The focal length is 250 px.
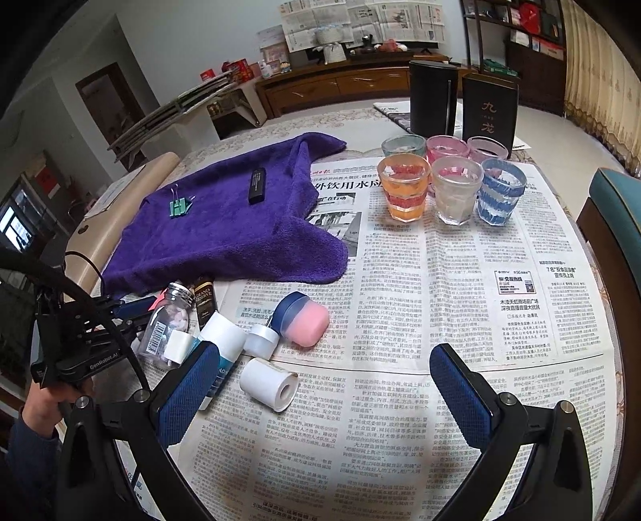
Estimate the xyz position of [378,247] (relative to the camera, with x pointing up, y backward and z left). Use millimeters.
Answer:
(23, -215, -47)

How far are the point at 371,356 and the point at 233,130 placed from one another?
2.451 m

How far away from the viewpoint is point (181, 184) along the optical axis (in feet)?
1.207

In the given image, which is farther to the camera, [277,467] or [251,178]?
[251,178]

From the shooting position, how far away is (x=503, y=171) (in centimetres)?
17.9

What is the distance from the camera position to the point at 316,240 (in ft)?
0.674

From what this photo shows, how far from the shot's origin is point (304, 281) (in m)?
0.213

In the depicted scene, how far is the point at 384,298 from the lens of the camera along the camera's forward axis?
0.606 ft

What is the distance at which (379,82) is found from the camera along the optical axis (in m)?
1.463

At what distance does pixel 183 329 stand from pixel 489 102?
44.5 cm

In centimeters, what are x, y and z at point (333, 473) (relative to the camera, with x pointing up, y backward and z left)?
(-12.9, -12.0, -0.5)

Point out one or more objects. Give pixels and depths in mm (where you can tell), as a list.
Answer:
- white roll (268, 383): 141 mm
- blue-and-pink jar (303, 318): 171 mm
- teal chair (617, 209)

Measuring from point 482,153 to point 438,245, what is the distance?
111 millimetres

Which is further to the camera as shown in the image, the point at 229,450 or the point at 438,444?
the point at 229,450

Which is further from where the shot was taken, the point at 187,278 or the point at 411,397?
the point at 187,278

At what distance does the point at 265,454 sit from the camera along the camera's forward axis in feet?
0.447

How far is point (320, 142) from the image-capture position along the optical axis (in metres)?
0.315

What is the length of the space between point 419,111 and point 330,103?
72.48 inches
